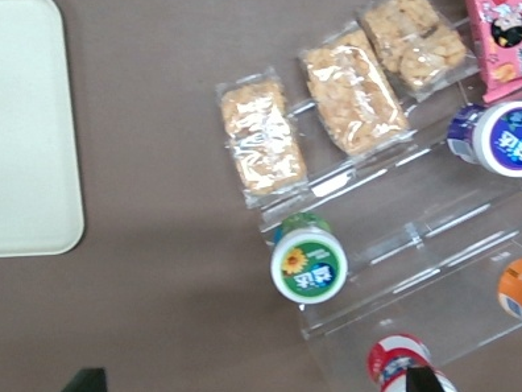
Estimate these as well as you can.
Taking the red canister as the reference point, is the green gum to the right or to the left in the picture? left
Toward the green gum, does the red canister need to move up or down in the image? up
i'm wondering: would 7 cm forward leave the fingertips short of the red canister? yes
